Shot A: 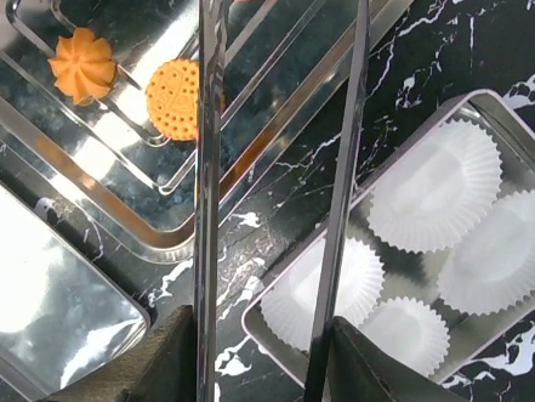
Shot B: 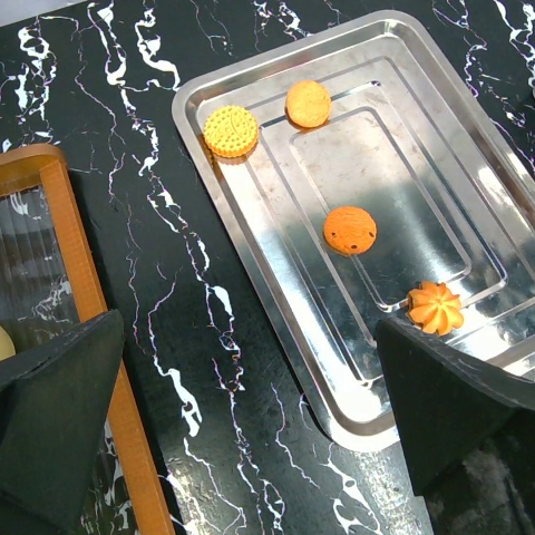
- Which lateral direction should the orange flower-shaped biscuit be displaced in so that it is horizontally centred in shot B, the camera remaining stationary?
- left
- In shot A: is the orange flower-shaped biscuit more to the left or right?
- left
